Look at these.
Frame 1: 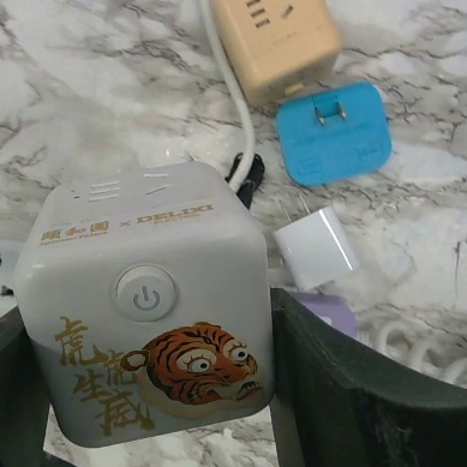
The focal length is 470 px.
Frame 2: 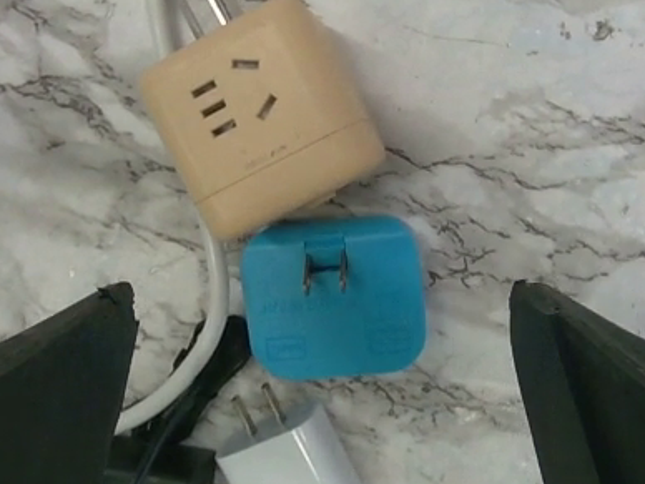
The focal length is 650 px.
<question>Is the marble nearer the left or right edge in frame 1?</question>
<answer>left</answer>
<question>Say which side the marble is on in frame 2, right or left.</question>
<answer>right</answer>
